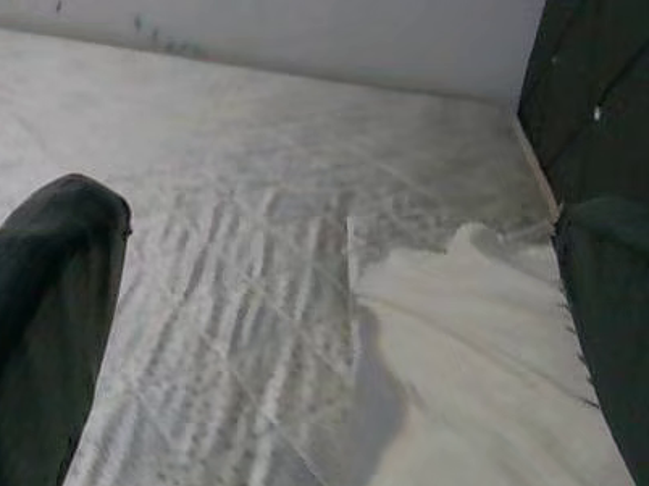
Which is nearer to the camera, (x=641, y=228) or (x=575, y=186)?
(x=641, y=228)

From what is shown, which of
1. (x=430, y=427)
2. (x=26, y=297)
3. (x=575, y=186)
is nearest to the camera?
(x=26, y=297)

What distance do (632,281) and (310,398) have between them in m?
0.597

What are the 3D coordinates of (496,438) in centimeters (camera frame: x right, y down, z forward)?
(10.9, 12.3, 43.7)

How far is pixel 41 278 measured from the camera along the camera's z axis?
68 millimetres

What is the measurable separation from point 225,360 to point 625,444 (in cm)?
61.6

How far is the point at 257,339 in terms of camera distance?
2.344ft

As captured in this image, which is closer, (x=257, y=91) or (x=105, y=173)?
(x=105, y=173)

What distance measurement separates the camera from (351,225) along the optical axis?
0.928 metres

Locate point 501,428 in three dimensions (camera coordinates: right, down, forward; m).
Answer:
(0.114, 0.119, 0.444)

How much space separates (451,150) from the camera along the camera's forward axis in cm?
117.1

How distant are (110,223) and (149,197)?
85.7 cm

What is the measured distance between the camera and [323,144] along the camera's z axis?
3.720 ft

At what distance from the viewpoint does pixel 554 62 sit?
116.4cm

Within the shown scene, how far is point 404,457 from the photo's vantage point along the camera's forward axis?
466 millimetres

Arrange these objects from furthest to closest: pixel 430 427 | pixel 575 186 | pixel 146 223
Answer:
1. pixel 575 186
2. pixel 146 223
3. pixel 430 427

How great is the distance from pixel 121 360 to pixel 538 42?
3.348 ft

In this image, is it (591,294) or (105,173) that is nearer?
(591,294)

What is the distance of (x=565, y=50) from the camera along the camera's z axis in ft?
3.650

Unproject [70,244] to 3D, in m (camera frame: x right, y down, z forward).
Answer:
(-0.029, 0.000, 0.074)

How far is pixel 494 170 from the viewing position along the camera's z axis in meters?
1.128

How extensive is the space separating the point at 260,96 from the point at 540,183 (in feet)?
1.799

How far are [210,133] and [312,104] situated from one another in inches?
10.02
